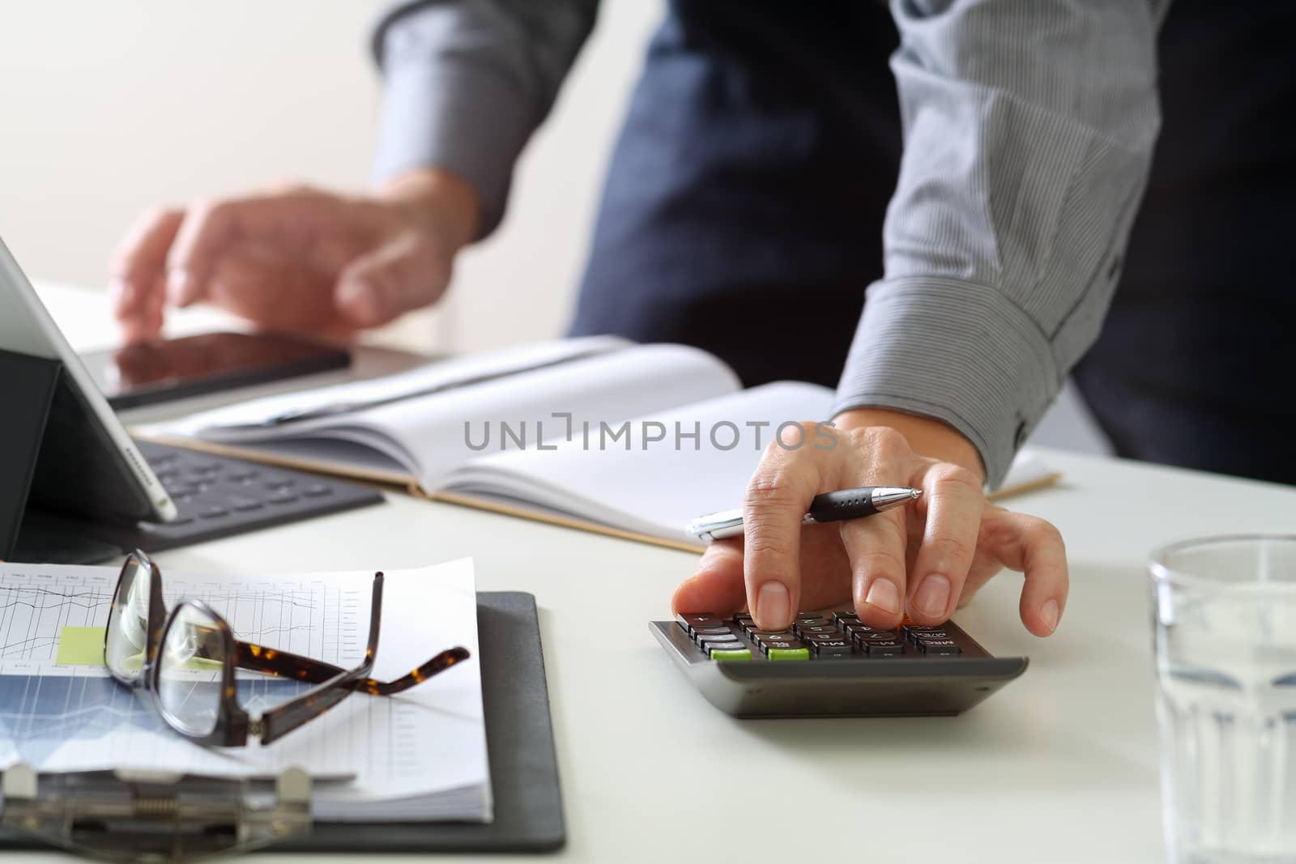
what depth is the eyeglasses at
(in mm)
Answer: 668
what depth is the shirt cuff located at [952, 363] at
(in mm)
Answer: 861
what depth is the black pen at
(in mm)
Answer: 746
